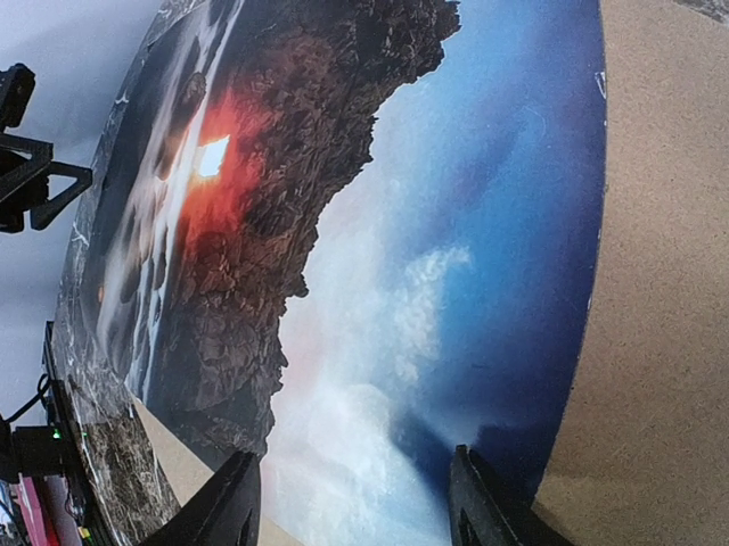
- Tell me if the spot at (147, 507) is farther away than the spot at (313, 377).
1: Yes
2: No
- 1
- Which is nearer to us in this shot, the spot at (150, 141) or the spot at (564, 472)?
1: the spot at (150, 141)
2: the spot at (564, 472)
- 2
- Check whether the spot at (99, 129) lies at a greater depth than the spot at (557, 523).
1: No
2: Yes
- 2
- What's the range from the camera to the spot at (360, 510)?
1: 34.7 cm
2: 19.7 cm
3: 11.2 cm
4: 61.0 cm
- 3
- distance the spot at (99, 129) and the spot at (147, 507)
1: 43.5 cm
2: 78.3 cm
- 1
